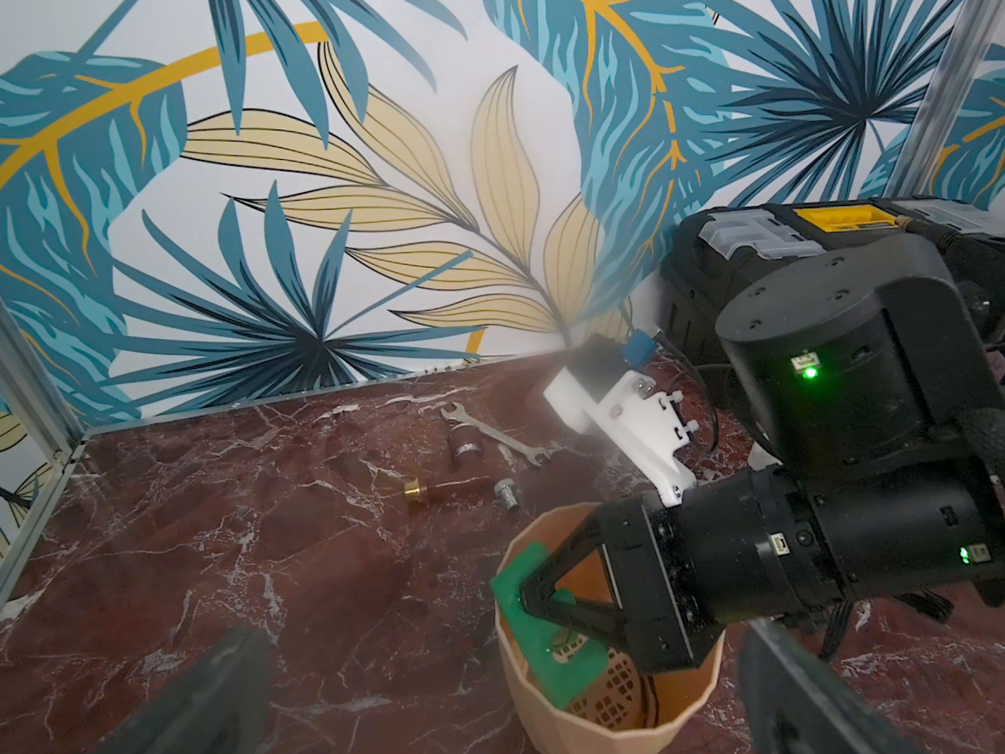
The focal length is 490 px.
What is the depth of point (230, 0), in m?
0.45
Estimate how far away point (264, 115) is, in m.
0.50
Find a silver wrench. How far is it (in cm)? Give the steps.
Location: (451, 410)
Opposite edges: (443, 407), (546, 459)
Apparent span = sqrt((546 - 443)^2 + (459 - 407)^2) = 115 px
Physical span ≈ 14.3 cm
Depth = focal length * physical span / apparent span = 490 * 14.3 / 115 = 60.9 cm
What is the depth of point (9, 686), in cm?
37.6
